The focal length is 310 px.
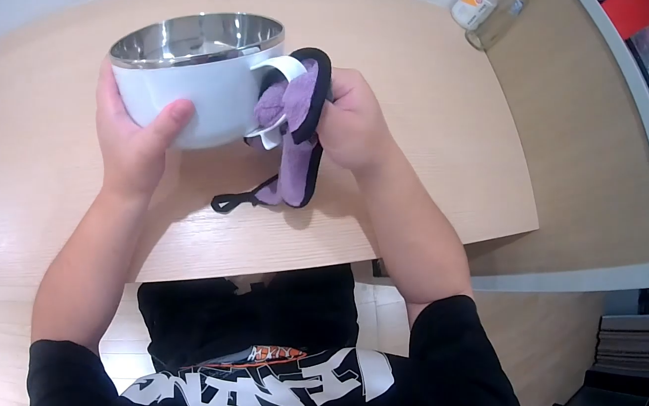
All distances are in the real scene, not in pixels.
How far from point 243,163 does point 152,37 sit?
0.188 m

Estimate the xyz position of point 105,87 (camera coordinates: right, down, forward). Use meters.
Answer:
(-0.176, -0.103, 0.194)

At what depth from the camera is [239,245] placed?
32.6cm

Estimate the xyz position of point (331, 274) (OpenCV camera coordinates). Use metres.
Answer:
(0.018, 0.167, 0.705)

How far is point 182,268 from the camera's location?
0.990ft

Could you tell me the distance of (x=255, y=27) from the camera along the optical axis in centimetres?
24.8

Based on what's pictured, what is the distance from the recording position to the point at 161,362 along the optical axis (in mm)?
468

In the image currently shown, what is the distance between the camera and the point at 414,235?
299mm

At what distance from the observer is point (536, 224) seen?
480 millimetres

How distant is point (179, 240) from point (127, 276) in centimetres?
7.3

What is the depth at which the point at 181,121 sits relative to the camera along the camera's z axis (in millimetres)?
194

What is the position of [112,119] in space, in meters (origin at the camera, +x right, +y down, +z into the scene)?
(-0.168, -0.073, 0.198)

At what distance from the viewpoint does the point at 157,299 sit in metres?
0.529

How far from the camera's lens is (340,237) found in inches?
14.37

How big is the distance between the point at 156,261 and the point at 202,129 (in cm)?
16.7

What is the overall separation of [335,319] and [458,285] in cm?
33.7

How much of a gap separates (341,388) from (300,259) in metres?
0.153
